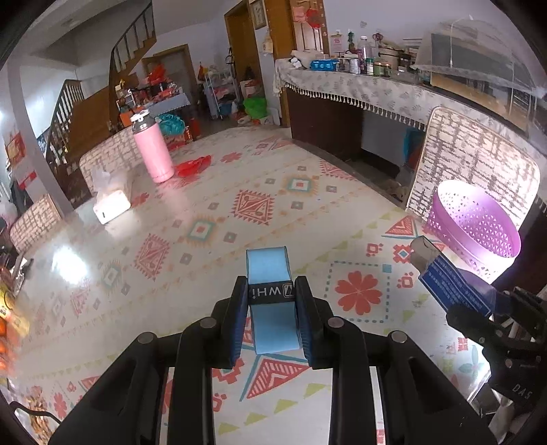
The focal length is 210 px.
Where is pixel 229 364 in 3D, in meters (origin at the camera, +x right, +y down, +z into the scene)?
(-0.016, 0.051, 0.065)

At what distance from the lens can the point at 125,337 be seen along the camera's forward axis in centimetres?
19.9

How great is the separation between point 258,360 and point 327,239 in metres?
0.174

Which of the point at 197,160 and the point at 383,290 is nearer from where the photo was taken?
the point at 383,290

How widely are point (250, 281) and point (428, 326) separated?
205mm

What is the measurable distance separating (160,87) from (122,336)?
335.0cm

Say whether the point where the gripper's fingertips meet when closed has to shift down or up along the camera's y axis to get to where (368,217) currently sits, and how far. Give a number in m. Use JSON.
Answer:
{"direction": "up", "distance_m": 0.050}

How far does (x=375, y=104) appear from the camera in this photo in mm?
867

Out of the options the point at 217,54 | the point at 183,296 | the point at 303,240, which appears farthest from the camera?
the point at 217,54

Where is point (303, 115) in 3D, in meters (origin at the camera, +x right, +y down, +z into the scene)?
(0.242, -0.883, 1.483)

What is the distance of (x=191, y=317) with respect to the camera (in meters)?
0.218

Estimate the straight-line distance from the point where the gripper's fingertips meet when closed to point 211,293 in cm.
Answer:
13.9

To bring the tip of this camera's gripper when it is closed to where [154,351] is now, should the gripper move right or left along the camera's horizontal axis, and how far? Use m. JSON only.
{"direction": "left", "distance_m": 0.044}

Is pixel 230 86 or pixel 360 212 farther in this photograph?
pixel 230 86

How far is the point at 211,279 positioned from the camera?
255 mm

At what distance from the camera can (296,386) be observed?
154mm

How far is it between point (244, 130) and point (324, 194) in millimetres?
428

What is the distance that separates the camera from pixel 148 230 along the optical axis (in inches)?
13.61

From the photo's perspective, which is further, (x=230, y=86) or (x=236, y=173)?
(x=230, y=86)

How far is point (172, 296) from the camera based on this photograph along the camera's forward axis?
0.791 ft

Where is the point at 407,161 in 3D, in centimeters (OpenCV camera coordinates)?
(89.7, -44.2, 114.3)

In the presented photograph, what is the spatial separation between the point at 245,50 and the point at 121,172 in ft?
11.469

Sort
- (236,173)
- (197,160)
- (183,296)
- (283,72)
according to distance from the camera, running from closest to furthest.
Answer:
(183,296), (236,173), (197,160), (283,72)

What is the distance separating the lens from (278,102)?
8.359 ft

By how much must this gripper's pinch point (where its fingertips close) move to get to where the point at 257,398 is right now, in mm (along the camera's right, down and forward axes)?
(-14, 125, 19)

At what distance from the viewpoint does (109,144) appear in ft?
2.249

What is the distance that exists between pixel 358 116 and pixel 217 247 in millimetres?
1775
